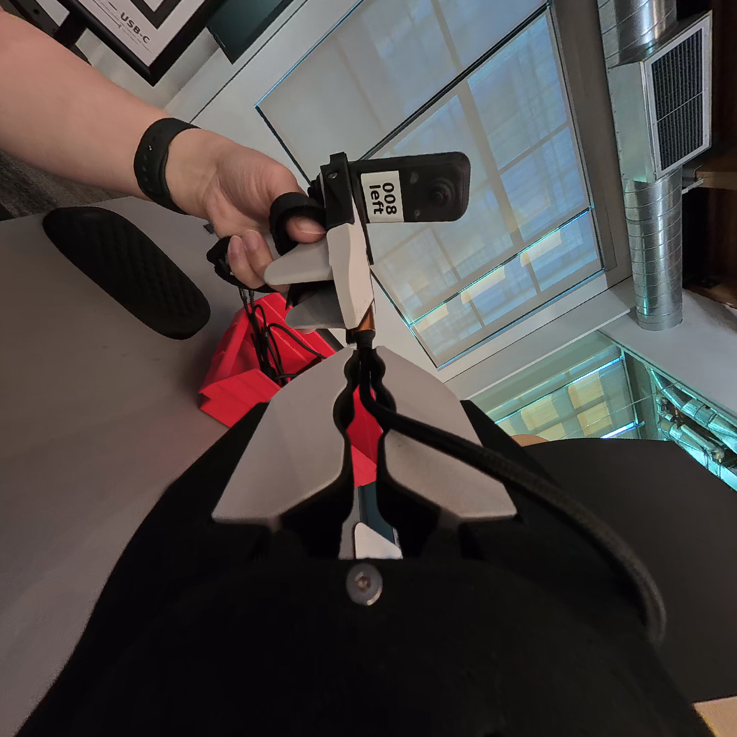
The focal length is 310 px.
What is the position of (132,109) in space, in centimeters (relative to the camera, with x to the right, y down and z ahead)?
(-17.8, -19.5, 23.3)

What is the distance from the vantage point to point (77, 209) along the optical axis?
35.3cm

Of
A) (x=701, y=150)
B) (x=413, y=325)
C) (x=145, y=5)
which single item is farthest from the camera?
(x=413, y=325)

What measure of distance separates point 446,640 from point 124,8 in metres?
0.995

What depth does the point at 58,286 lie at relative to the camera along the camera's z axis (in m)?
0.306

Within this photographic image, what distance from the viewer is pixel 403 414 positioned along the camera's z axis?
0.298ft

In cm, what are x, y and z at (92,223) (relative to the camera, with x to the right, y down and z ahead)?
(-32.1, -16.8, 36.0)

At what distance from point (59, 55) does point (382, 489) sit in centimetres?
39.1

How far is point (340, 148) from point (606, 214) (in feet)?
8.311

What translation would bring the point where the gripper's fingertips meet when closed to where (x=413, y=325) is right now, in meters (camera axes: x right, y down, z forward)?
(0.502, -0.468, 3.283)

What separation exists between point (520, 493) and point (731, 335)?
380.5 centimetres

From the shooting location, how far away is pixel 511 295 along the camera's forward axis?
132.63 inches

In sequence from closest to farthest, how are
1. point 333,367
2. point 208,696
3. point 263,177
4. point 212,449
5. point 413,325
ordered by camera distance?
point 208,696
point 212,449
point 333,367
point 263,177
point 413,325

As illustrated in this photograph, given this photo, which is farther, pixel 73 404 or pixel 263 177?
pixel 73 404

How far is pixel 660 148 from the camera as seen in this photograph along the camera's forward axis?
6.182ft

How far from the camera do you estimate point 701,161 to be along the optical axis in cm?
228.9

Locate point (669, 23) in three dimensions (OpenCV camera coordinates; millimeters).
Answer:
(1618, -1858, 1664)

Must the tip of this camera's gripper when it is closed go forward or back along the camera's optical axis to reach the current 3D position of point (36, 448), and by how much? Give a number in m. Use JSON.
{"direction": "forward", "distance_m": 0.082}

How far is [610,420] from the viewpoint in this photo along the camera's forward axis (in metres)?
4.718

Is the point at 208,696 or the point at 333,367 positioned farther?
the point at 333,367

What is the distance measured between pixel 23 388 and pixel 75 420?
0.040 m

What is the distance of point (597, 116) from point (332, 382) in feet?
11.797

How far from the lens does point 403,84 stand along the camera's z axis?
2300 mm

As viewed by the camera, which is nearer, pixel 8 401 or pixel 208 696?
pixel 208 696

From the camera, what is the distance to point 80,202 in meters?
1.368

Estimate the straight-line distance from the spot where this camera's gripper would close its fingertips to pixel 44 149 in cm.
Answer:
31.5

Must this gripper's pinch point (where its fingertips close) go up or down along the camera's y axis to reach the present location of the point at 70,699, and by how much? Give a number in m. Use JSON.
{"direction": "down", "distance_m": 0.052}
